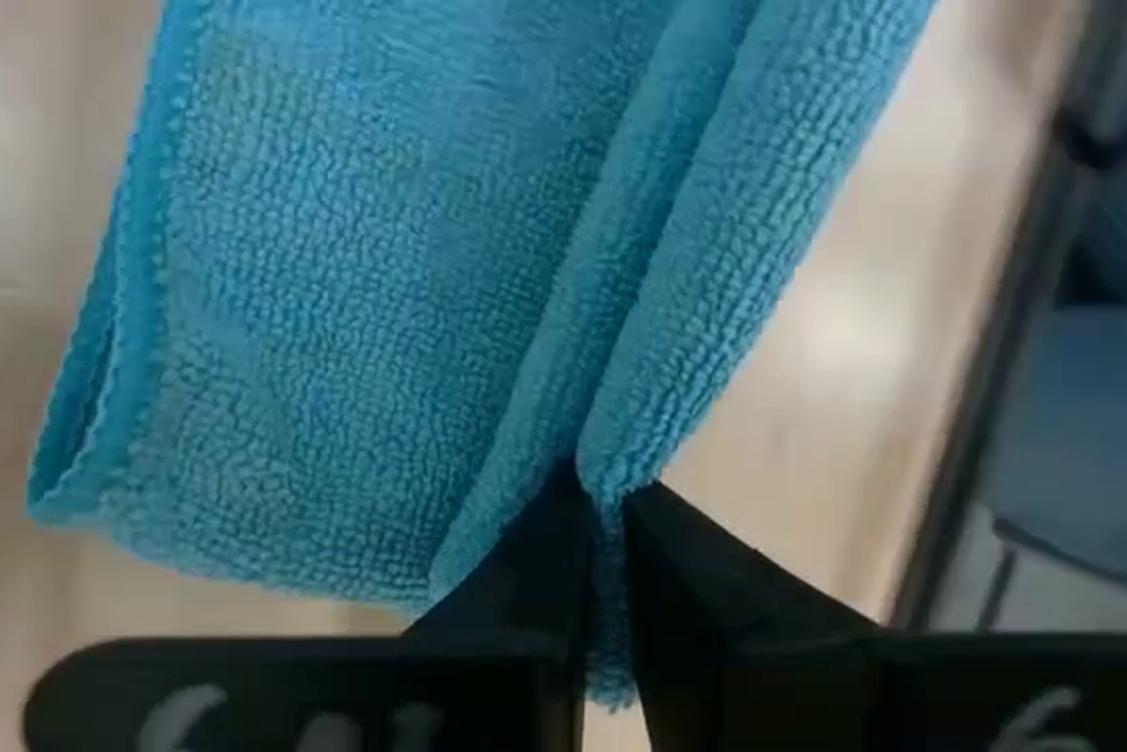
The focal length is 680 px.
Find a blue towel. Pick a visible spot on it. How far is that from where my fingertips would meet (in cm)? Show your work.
Where the fingertips would meet: pixel (596, 501), depth ≈ 11.0 cm
Blue towel: pixel (470, 199), depth ≈ 12.1 cm
Ahead = object depth − fingertip depth = 12.1 − 11.0 = 1.1 cm
Right of the fingertips ≈ -2.1 cm
Down from the fingertips ≈ -5.2 cm
Total distance = √(ahead² + right² + down²) = √(1.1² + (-2.1)² + (-5.2)²) = 5.7 cm
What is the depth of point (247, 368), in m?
0.116
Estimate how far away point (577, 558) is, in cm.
7.4
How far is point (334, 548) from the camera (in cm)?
12.3
